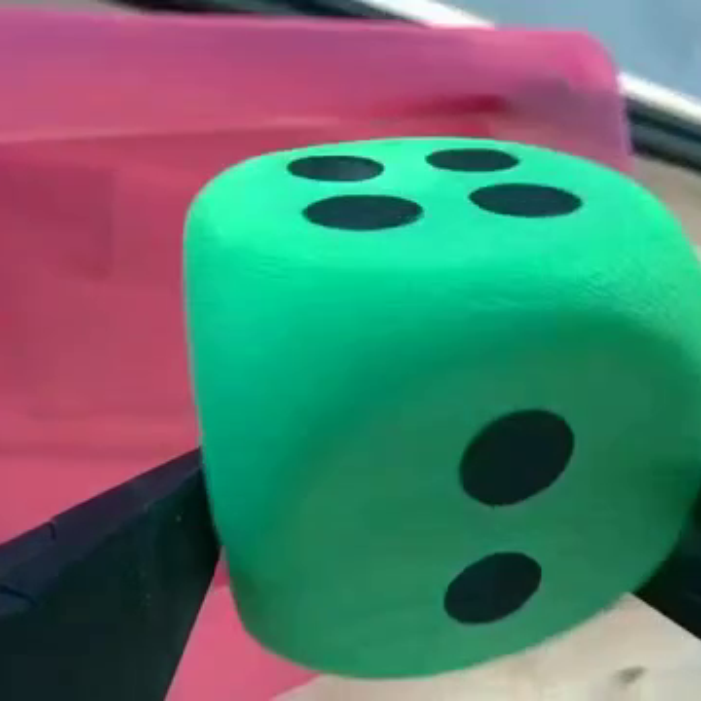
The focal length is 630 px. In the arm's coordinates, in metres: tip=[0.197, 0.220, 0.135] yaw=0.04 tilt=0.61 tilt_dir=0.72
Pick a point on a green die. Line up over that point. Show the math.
Green die: pixel (460, 380)
Spot straight below the gripper: (464, 466)
Offset right in the picture ≈ -0.020 m
Offset up in the picture ≈ 0.016 m
Picture right, in the arm's axes = (cos(yaw), sin(yaw)) = (cos(0.04), sin(0.04)) = (0.999, 0.040)
Picture up, in the arm's axes = (-sin(yaw), cos(yaw)) = (-0.040, 0.999)
Move = offset right × picture right + offset up × picture up = -0.020 × (0.999, 0.040) + 0.016 × (-0.040, 0.999) = (-0.021, 0.015) m
Goal = tip + move = (0.197, 0.220) + (-0.021, 0.015) = (0.176, 0.235) m
Distance to move = √((-0.021)² + 0.015²) = 0.026 m
Lined up before moving (within 0.02 m)? 0.026 ≥ 0.02, so no
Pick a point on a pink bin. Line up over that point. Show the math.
Pink bin: pixel (4, 137)
Spot straight below the gripper: (464, 466)
Offset right in the picture ≈ -0.080 m
Offset up in the picture ≈ 0.092 m
Picture right, in the arm's axes = (cos(yaw), sin(yaw)) = (cos(0.04), sin(0.04)) = (0.999, 0.040)
Picture up, in the arm's axes = (-sin(yaw), cos(yaw)) = (-0.040, 0.999)
Move = offset right × picture right + offset up × picture up = -0.080 × (0.999, 0.040) + 0.092 × (-0.040, 0.999) = (-0.084, 0.089) m
Goal = tip + move = (0.197, 0.220) + (-0.084, 0.089) = (0.113, 0.309) m
Distance to move = √((-0.084)² + 0.089²) = 0.122 m
Lined up before moving (within 0.02 m)? 0.122 ≥ 0.02, so no
